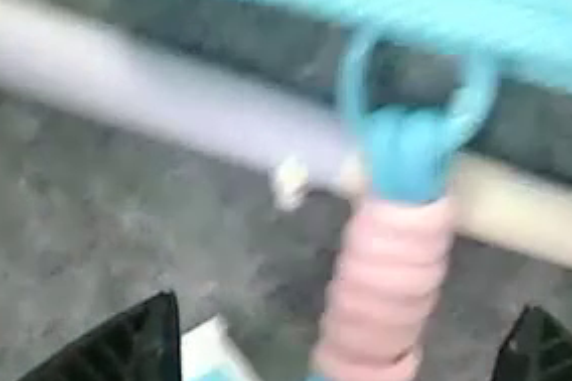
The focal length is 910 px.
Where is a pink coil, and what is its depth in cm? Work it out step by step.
Position in the image: (393, 263)
Endpoints: (333, 279), (433, 305)
Size in pixels = √((433 − 333)² + (305 − 279)²) = 103 px
Physical size ≈ 1.5 cm
Depth = focal length × physical size / size in pixels = 910 × 1.5 / 103 = 13.3 cm
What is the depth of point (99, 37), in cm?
13.2
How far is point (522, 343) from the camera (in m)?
0.12
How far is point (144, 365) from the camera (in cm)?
11.9
